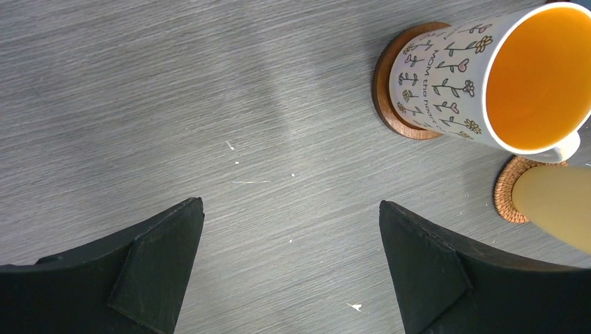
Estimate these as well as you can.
camera-to-spot at <365, 211> distance	0.327 m
farther one between the spot at <408, 16> and the spot at <346, 277>	the spot at <346, 277>
camera depth of the spot at <235, 190>	0.293 m
farther from camera (the spot at <266, 85> vs the spot at <357, 175>)	the spot at <357, 175>
the spot at <213, 116> depth estimate	0.269 m
